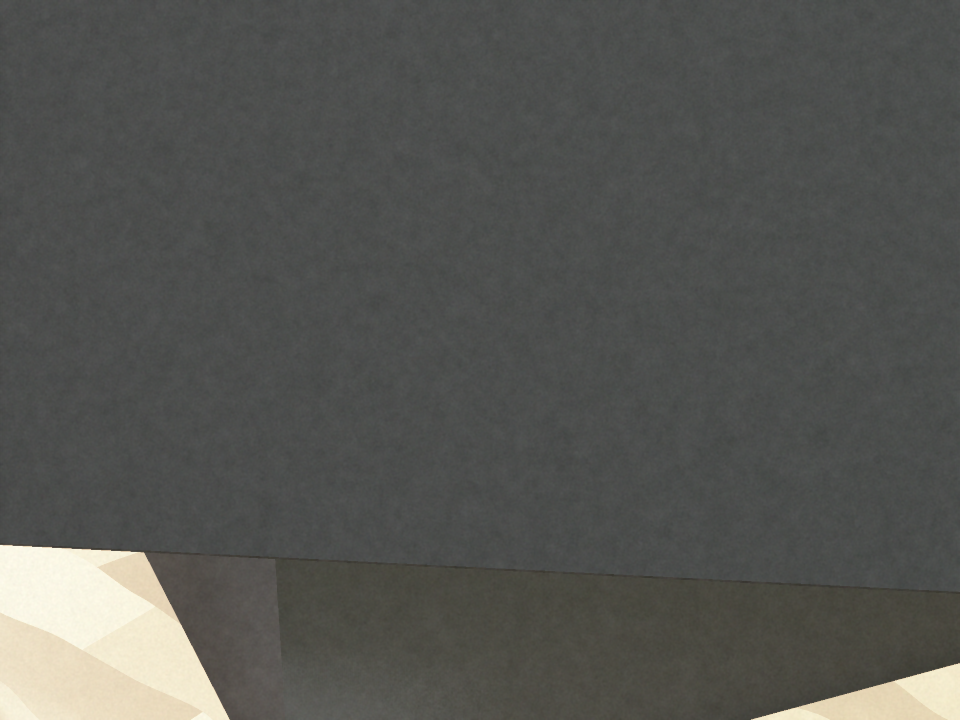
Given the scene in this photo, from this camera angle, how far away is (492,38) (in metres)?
0.26

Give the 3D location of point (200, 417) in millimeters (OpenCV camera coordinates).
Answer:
(-33, 7, 290)

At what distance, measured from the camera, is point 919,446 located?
28.1 cm

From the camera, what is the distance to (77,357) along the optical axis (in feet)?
0.94

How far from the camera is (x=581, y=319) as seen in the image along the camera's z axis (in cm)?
27.8

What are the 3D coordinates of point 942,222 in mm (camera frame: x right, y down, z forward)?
(51, -15, 267)

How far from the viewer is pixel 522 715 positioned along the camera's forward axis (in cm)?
42.9

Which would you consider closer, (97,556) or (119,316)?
(119,316)

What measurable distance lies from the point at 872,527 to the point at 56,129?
10.6 centimetres

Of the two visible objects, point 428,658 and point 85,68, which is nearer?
point 85,68

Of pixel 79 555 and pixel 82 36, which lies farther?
pixel 79 555

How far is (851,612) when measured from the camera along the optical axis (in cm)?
44.9

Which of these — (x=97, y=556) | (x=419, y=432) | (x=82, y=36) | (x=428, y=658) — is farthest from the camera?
(x=97, y=556)

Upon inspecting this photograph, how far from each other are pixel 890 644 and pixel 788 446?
0.18m

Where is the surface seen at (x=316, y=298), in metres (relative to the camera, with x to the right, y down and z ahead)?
(-0.019, -0.007, 0.280)

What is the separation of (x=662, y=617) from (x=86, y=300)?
17.6 centimetres

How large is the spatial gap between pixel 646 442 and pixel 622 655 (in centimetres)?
15.4

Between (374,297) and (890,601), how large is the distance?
0.659ft

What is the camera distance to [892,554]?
0.947 ft

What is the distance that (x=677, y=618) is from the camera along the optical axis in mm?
433

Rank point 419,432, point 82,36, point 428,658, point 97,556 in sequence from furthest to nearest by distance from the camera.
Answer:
point 97,556 > point 428,658 > point 419,432 > point 82,36

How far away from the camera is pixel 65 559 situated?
50.1cm

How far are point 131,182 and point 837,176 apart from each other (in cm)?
7.9
